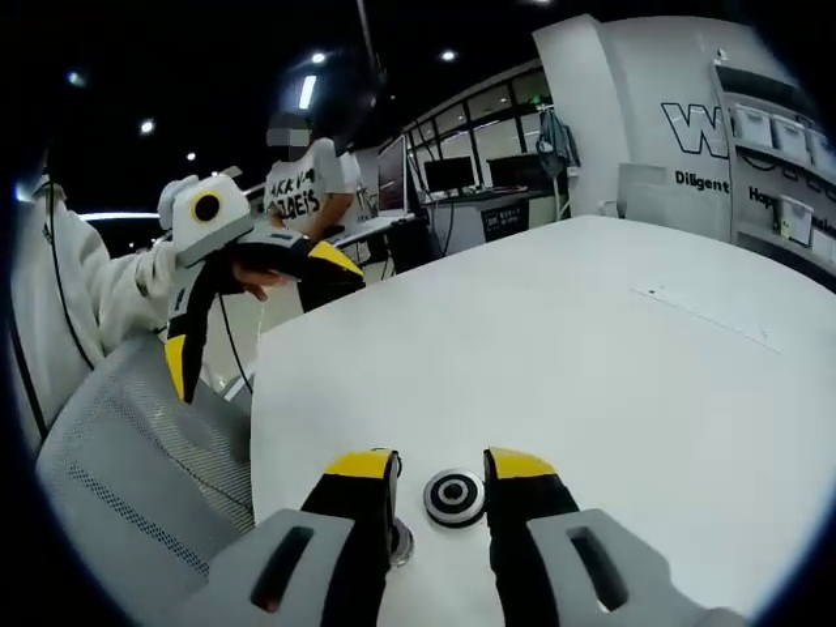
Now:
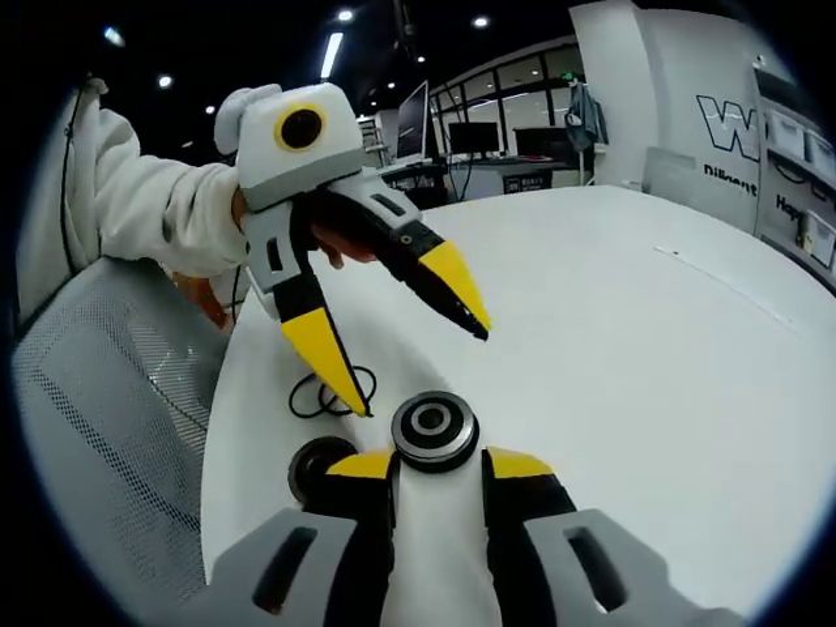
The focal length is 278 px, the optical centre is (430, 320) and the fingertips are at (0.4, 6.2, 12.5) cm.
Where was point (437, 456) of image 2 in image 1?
[457, 518]
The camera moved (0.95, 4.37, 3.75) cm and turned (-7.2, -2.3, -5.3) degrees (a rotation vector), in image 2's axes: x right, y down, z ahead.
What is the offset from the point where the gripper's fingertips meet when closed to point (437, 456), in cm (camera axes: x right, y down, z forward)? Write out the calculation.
In image 1: (457, 518)
Lens distortion: too large to triangulate
Depth by eye ≈ 11.5 cm
Right of the camera ≈ 0.3 cm
Down from the camera ≈ 6.1 cm
Offset = (right, down, depth) − fingertips = (0.3, 6.1, 11.5) − (0.4, 6.2, 12.5) = (-0.1, -0.1, -1.0) cm
Between the fingers? yes
